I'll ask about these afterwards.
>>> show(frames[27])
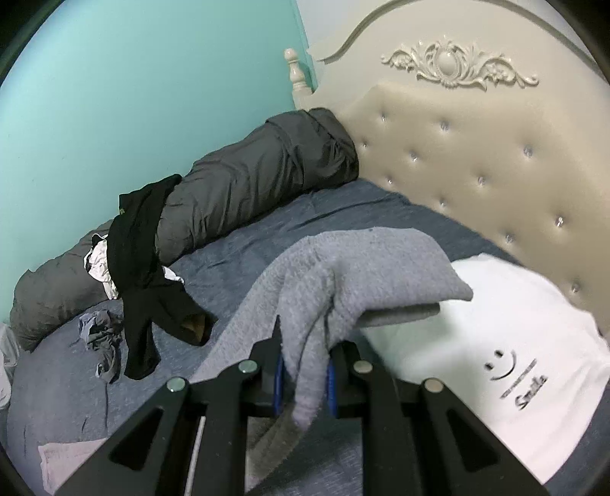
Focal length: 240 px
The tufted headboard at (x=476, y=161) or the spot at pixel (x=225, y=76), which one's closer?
It's the tufted headboard at (x=476, y=161).
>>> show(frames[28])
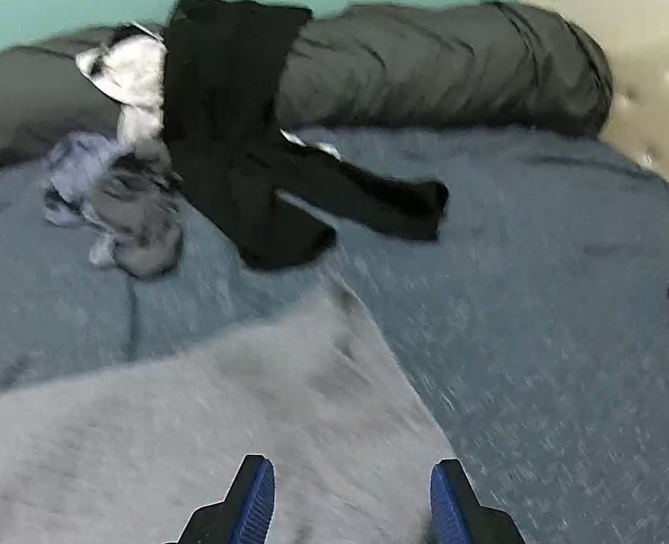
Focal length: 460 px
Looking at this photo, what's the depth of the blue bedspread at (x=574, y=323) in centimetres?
Approximately 40.7 cm.
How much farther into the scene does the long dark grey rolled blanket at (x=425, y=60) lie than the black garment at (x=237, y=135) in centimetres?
I'd say 12.7 cm.
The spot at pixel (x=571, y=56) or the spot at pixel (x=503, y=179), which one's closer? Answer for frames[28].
The spot at pixel (x=503, y=179) is closest.
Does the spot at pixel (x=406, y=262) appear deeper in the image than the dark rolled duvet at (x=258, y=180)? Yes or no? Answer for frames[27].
no
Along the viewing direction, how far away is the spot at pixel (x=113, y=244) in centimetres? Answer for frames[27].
It's 58.7 cm away.
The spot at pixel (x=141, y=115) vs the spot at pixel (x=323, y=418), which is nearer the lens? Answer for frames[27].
I'd say the spot at pixel (x=323, y=418).
